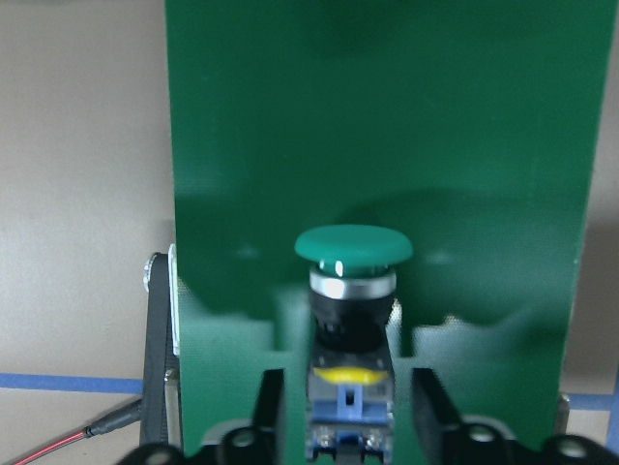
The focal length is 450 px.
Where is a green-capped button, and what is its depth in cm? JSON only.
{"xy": [353, 251], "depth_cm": 15.2}
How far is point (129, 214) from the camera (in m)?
0.248
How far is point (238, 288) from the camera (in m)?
0.175
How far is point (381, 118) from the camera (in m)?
0.156
